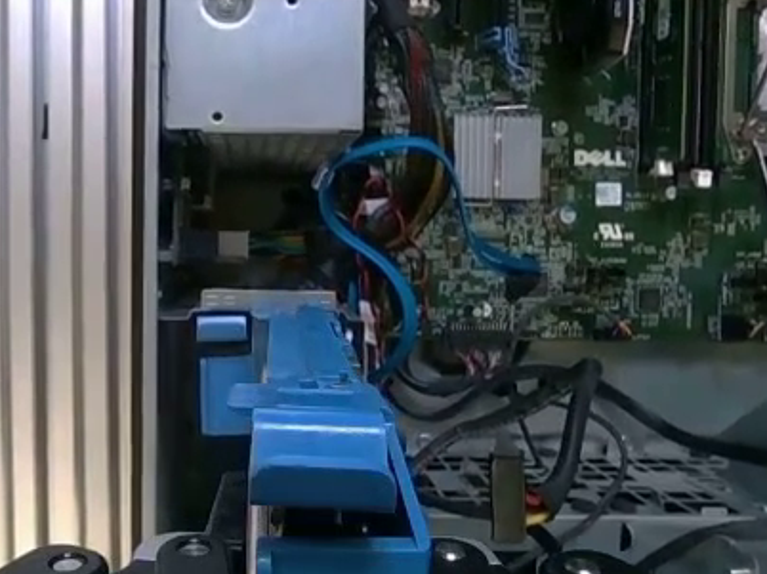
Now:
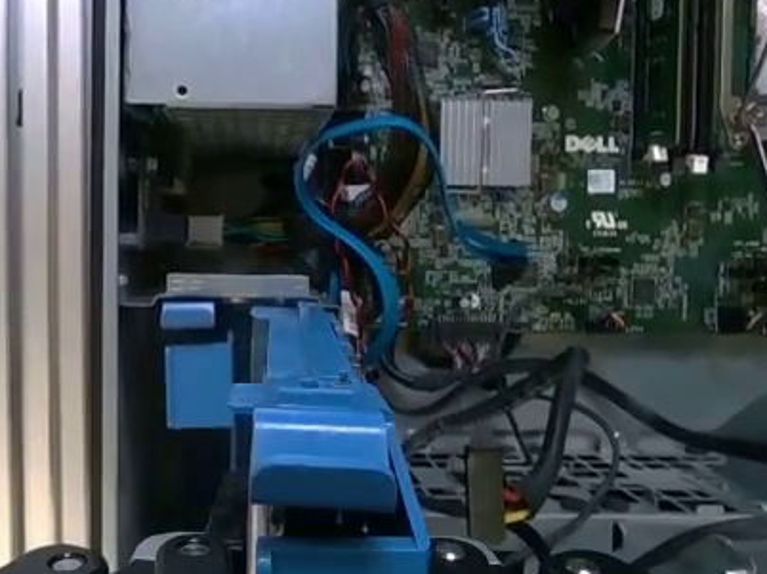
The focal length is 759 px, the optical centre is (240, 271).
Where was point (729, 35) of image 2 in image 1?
[732, 53]
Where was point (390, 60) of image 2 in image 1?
[408, 80]
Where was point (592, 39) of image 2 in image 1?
[600, 59]
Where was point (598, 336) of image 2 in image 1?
[605, 344]
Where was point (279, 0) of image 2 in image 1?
[309, 31]
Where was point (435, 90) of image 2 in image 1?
[449, 106]
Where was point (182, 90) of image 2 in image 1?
[217, 116]
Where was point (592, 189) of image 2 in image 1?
[600, 202]
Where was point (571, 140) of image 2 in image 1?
[579, 154]
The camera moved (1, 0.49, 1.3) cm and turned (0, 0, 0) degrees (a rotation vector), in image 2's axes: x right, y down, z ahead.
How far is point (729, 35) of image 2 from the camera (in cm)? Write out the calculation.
Match in image 1: (732, 53)
Lens distortion: small
With the camera's turn undone = (732, 53) rotated by (0, 0, 0) degrees = (732, 53)
Parallax in y = 53 - 35 = 18 px
Pixels from centre = 53 - 271 = -218 px
Depth = (focal length * move down - pixels from centre * move ahead) / parallax = (759 * 0.49 - (-218) * 1.3) / 18 = (371.91 - (-283.4)) / 18 = 655.31 / 18 = 36.4 cm
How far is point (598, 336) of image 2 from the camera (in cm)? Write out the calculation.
Match in image 1: (605, 344)
Lens distortion: small
With the camera's turn undone = (605, 344) rotated by (0, 0, 0) degrees = (605, 344)
Parallax in y = 344 - 336 = 8 px, too small to triangulate
Estimated depth ~ 38.2 cm
